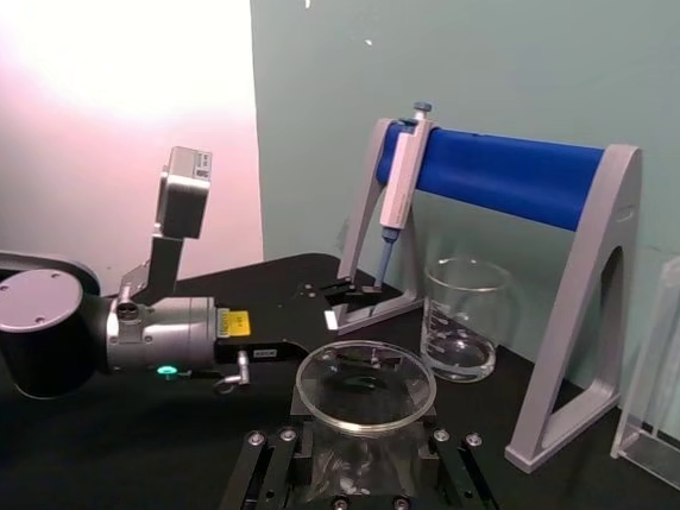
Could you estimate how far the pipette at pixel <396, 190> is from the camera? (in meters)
0.505 m
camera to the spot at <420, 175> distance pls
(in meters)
0.515 m
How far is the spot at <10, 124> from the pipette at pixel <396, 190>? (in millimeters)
740 mm
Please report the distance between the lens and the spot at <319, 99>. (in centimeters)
83.3 cm
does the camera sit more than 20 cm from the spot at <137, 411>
Yes
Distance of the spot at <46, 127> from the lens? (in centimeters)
85.2 cm
